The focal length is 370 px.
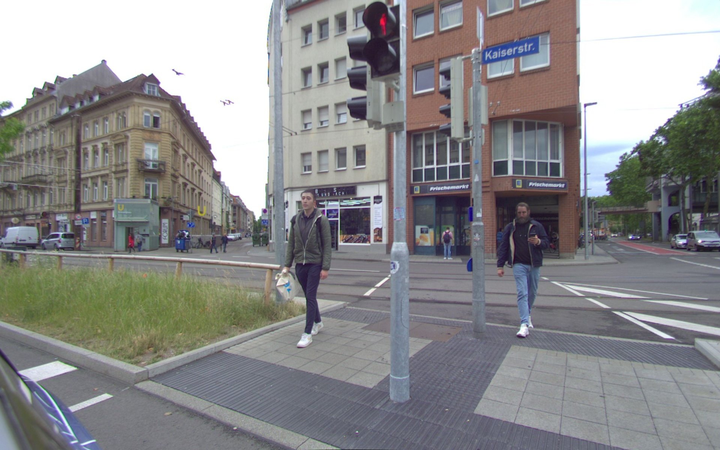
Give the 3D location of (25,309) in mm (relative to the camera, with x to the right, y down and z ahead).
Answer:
(-5276, 1342, 6006)

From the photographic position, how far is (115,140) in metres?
39.5

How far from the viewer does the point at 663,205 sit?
60447mm

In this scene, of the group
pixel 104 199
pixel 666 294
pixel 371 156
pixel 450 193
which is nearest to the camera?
pixel 666 294

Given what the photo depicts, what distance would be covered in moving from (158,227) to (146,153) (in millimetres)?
7690

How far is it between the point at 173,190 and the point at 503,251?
44024 millimetres

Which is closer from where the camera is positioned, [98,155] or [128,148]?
[128,148]

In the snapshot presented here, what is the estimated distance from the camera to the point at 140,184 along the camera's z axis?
125ft

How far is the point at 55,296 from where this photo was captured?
631 centimetres

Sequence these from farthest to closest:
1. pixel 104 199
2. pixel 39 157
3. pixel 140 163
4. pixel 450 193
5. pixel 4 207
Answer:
1. pixel 4 207
2. pixel 39 157
3. pixel 104 199
4. pixel 140 163
5. pixel 450 193

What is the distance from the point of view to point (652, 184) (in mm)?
62069

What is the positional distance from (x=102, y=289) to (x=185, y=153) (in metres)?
47.4

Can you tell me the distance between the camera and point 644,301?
25.1 ft

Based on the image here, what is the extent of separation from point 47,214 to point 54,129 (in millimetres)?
10580

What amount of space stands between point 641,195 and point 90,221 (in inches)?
3660

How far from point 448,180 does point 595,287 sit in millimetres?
12577

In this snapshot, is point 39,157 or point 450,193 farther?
point 39,157

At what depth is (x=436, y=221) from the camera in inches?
868

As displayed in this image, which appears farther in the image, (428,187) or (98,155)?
(98,155)

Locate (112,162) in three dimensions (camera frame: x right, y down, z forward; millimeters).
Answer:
(-25984, -6330, 40154)

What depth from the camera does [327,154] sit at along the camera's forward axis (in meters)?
25.5

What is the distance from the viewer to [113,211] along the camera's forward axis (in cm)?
3963

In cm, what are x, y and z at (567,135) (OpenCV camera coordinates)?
(1210, -489, 2124)
